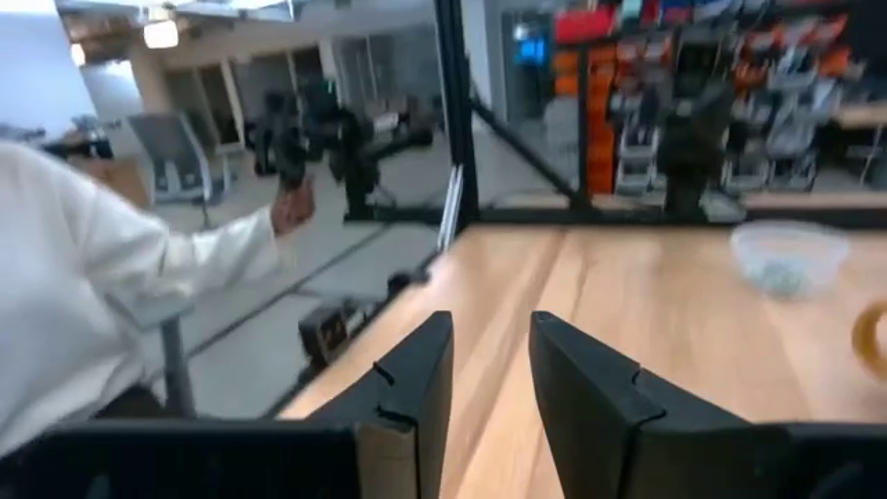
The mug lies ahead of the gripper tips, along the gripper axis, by 19.4 centimetres.
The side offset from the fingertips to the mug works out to 30.8 centimetres to the right.
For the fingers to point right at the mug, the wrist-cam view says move down.
